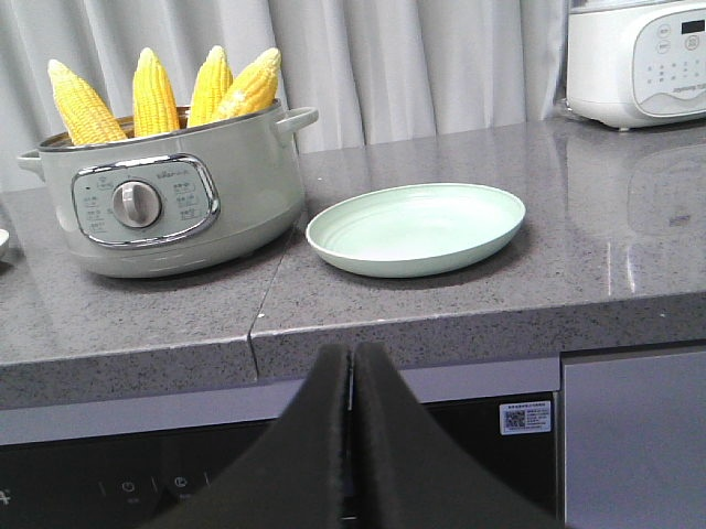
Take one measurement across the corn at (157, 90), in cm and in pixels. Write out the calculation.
True size ≈ 4.3 cm
Edges: (133, 92), (172, 90)
Size in the image = √((172 - 133)² + (92 - 90)²) = 39 px
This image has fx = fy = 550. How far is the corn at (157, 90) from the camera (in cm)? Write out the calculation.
Distance = focal length · true size / size in the image = 550 · 4.3 / 39 = 60.6 cm
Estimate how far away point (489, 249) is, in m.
0.432
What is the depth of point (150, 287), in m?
0.512
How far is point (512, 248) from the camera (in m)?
0.475
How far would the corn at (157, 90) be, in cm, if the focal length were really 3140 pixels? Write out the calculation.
Distance = focal length · true size / size in the image = 3140 · 4.3 / 39 = 346.2 cm
